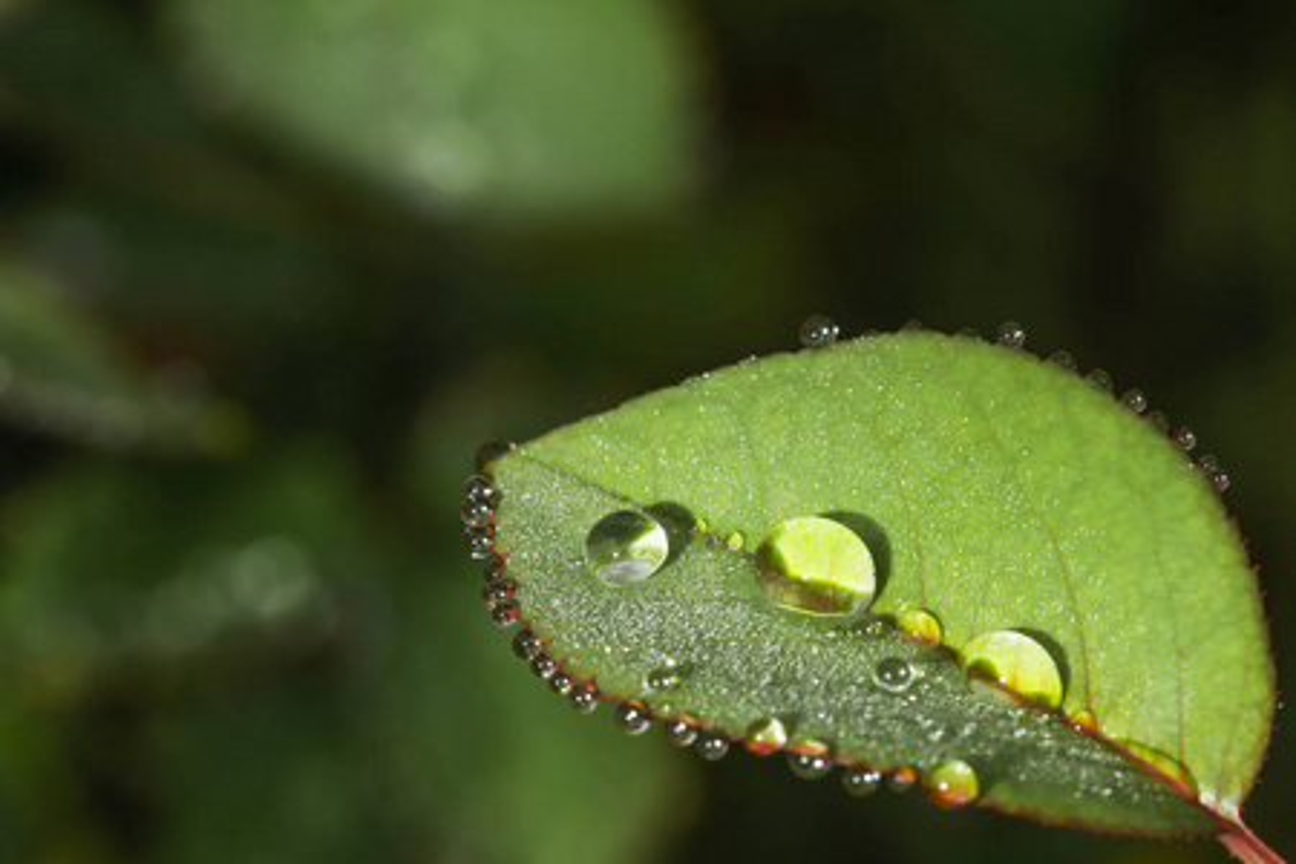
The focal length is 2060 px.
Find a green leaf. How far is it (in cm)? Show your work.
Location: (946, 551)
Edge pixels: (491, 470), (1268, 660)
Span in the image = sqrt((1268 - 491)^2 + (660 - 470)^2) = 800 px
Physical span: about 2.7 cm
Distance from the camera = focal length * physical span / span in the image = 2060 * 2.7 / 800 = 7.0 cm
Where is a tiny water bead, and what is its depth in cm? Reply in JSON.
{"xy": [816, 568], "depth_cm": 7.0}
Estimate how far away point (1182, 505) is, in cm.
6.9
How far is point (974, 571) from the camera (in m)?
0.070
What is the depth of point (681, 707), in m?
0.066
